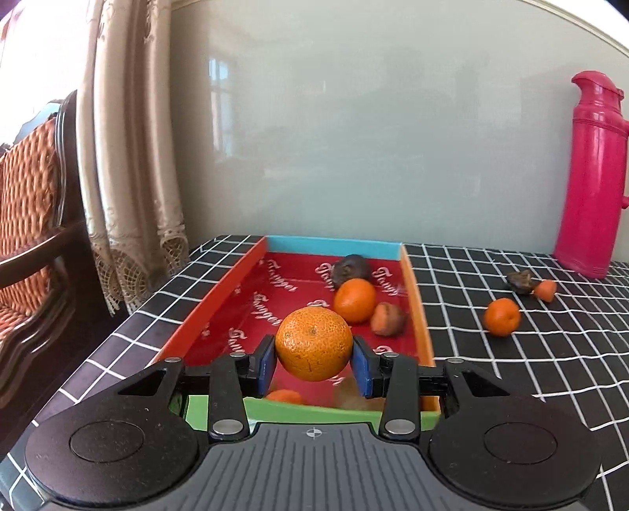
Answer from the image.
### Say which is more distant from the camera: the tangerine at (503, 316) or the large orange at (313, 339).
The tangerine.

### Grasp planning: width of the large orange at (313, 339) in m?
0.03 m.

### Estimate how far from the lens the dark fruit at (352, 267) is. Report lengths in m.
0.33 m.

### Could you work out the distance between the tangerine at (503, 316) and the dark fruit at (352, 267) in m?
0.18 m.

### depth of the red fruit box
Report lengths in m.
0.38 m.

